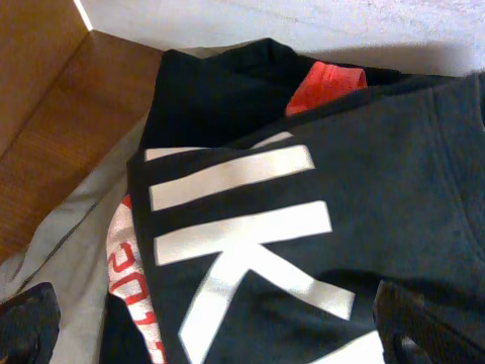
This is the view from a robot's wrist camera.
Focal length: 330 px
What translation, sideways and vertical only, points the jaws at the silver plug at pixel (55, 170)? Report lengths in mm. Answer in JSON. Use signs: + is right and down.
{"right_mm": null, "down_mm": null}
